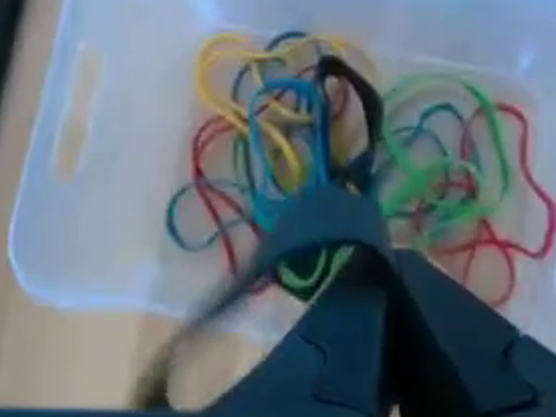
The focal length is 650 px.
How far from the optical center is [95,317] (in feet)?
1.059

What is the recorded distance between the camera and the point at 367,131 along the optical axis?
27.5 centimetres

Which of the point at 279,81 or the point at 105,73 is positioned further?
the point at 105,73

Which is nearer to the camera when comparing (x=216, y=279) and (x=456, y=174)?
(x=456, y=174)

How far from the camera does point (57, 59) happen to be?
0.812 feet

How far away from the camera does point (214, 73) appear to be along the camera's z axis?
0.309 meters

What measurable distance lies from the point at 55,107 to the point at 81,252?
98 mm

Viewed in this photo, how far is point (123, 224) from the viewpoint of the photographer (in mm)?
320

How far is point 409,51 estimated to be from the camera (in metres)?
0.286

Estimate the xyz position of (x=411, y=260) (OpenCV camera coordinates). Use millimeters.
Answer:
(21, 8, 99)

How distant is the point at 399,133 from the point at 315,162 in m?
0.040

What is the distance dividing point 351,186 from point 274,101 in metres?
0.051

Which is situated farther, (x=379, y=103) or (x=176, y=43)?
(x=176, y=43)

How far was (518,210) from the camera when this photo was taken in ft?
0.902

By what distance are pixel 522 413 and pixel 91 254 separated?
290mm

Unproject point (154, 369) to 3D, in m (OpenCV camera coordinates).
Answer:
(-0.057, 0.075, 0.314)

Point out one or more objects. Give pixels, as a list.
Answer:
- black rubber band (361, 119)

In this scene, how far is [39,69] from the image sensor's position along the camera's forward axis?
1.103 feet
